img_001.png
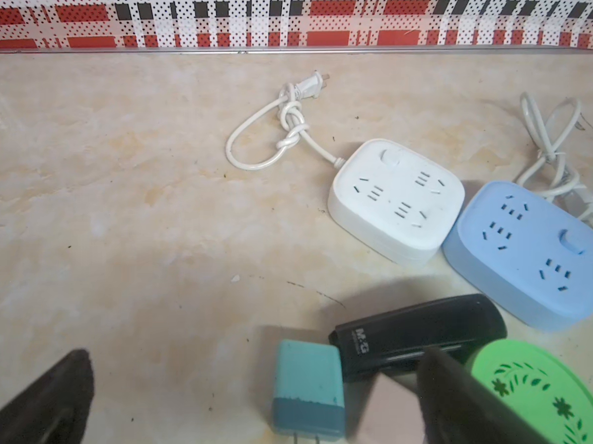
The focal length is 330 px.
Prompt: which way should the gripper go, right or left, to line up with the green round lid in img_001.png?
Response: right

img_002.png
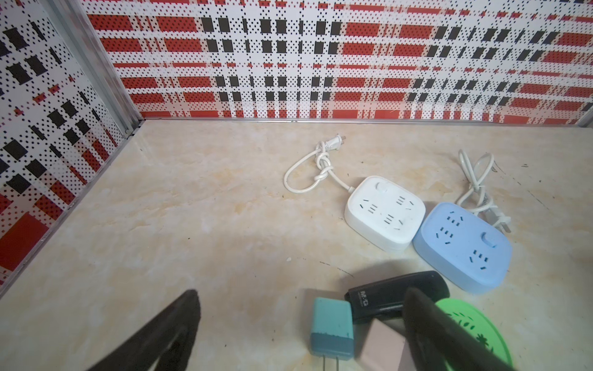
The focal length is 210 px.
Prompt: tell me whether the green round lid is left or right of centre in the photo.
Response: right

